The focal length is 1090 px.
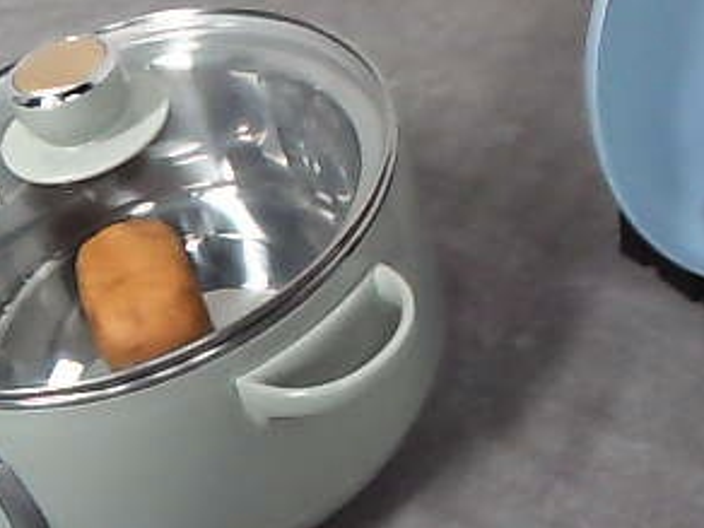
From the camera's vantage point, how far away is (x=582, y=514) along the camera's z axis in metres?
0.449

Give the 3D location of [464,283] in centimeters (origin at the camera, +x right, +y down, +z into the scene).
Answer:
(5.6, 1.0, 55.7)

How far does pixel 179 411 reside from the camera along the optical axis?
0.371 metres

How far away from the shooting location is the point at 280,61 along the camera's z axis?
50.1 centimetres

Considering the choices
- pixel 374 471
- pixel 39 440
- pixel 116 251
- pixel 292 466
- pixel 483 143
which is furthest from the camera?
pixel 483 143

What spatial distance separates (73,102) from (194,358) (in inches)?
4.35

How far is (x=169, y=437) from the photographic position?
37.6 cm

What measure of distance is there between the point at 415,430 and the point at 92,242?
16.9 centimetres

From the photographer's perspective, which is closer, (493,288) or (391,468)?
(391,468)

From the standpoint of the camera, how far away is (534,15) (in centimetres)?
71.5

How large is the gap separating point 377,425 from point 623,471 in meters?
0.113

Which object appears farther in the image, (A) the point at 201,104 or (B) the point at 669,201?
(A) the point at 201,104

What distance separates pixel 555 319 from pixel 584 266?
0.123 ft

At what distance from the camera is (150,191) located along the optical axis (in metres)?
0.550

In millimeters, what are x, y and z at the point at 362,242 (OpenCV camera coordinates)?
(4, -8, 395)

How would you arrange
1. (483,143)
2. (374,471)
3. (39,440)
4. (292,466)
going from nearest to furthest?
(39,440)
(292,466)
(374,471)
(483,143)

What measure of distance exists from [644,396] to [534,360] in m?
0.052

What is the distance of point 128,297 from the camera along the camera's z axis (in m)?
0.452

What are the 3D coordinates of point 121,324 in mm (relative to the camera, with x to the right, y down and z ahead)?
(-96, 25, 447)

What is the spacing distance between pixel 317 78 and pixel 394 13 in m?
0.287

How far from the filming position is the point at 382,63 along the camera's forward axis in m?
0.716

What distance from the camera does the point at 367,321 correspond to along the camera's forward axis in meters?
0.395

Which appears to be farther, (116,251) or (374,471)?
(116,251)
